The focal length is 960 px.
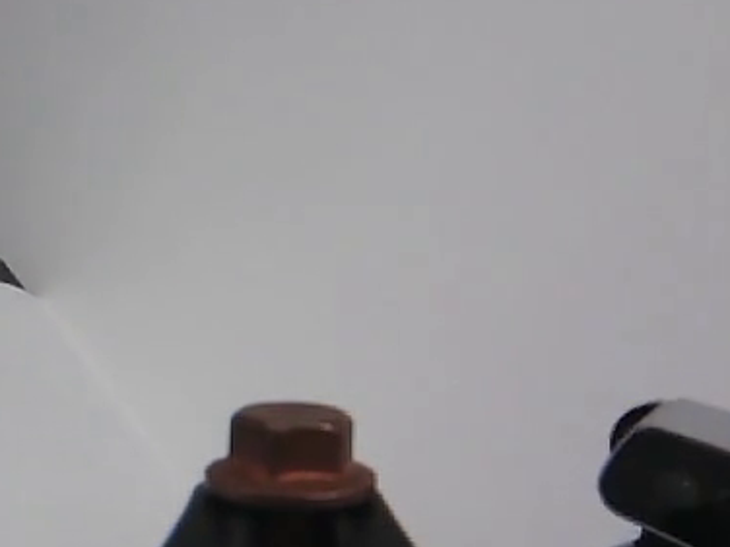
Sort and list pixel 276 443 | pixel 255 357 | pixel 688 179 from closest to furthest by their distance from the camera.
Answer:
pixel 276 443, pixel 688 179, pixel 255 357

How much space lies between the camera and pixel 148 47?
0.809 metres

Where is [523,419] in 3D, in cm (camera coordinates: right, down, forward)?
(11.1, 10.4, 68.6)

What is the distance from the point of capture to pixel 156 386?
2.588 ft

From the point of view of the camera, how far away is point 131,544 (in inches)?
25.20

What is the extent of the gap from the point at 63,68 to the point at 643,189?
0.502 m

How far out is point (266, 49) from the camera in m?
0.769

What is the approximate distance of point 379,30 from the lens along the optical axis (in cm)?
73.5

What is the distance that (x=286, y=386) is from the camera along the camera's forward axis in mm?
748

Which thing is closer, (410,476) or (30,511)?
(30,511)

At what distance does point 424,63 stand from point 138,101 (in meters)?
0.252

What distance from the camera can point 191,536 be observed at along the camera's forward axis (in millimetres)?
99

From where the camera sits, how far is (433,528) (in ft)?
2.292

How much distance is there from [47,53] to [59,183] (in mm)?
119

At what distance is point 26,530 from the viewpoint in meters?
0.547

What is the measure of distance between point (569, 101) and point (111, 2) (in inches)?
15.93

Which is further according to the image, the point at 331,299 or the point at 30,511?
the point at 331,299

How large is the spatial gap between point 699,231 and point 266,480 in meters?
0.591

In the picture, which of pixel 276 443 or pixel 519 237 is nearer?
pixel 276 443

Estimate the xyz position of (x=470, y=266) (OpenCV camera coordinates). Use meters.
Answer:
(0.076, -0.005, 0.701)

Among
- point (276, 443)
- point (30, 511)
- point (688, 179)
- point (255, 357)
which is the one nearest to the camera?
point (276, 443)

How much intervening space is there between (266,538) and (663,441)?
0.380 feet

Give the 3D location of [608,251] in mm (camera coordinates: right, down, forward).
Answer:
(163, -15, 669)
